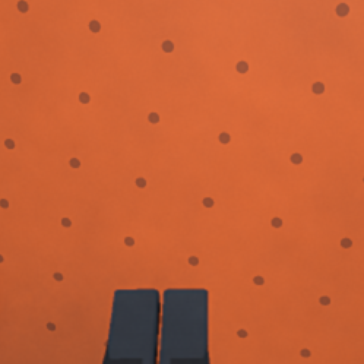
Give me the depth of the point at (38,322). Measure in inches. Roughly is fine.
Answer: 13
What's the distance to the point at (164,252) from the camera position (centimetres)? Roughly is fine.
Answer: 30
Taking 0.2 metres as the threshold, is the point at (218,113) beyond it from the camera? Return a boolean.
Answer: True
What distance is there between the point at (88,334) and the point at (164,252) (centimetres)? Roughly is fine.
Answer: 7
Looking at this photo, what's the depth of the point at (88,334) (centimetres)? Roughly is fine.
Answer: 33
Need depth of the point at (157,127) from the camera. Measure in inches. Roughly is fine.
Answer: 11
